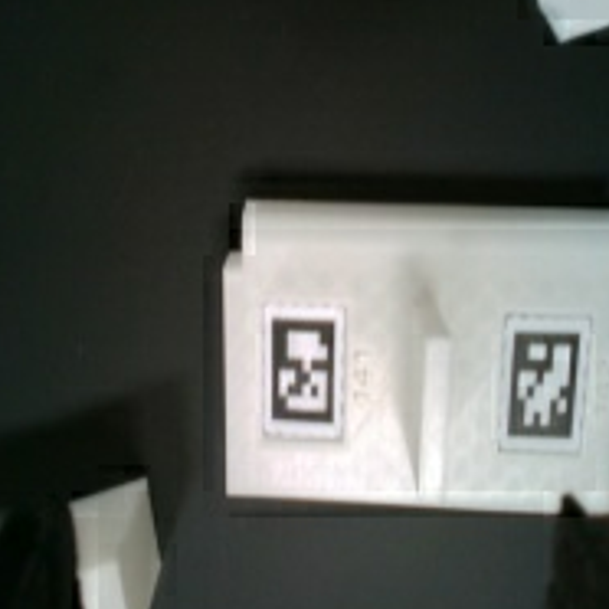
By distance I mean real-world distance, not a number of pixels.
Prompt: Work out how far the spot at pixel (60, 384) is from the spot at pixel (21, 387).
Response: Approximately 1.4 centimetres.

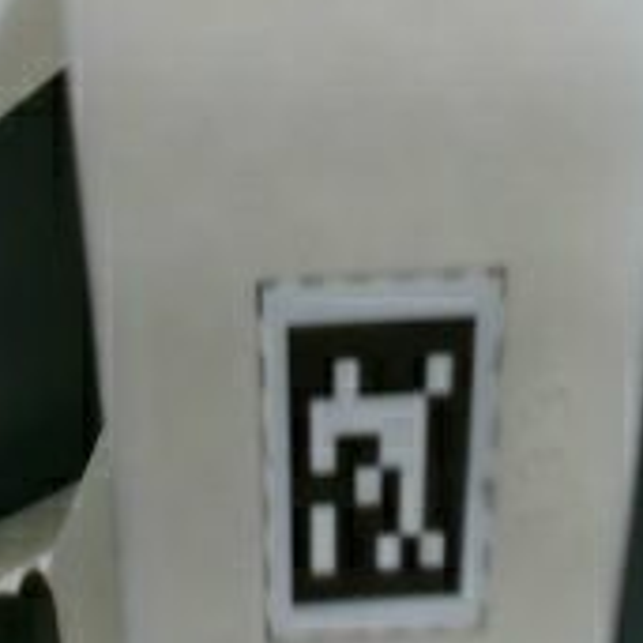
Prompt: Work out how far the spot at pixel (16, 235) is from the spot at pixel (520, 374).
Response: Approximately 21.0 centimetres.

